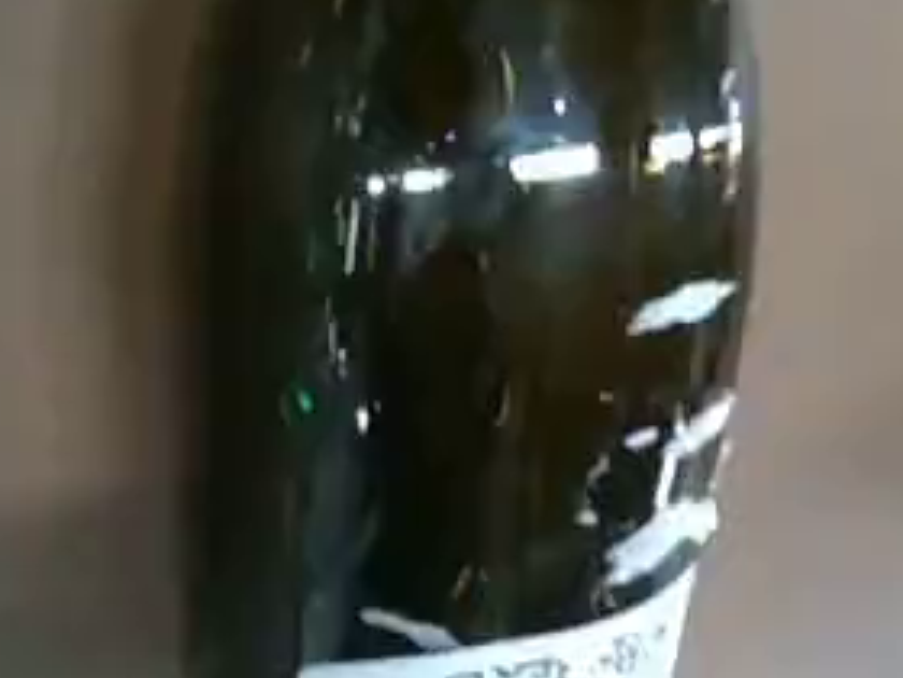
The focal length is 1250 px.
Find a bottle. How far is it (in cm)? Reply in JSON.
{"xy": [482, 153], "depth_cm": 14.7}
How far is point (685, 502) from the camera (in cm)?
17.5
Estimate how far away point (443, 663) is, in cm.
16.9
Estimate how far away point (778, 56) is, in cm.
26.0
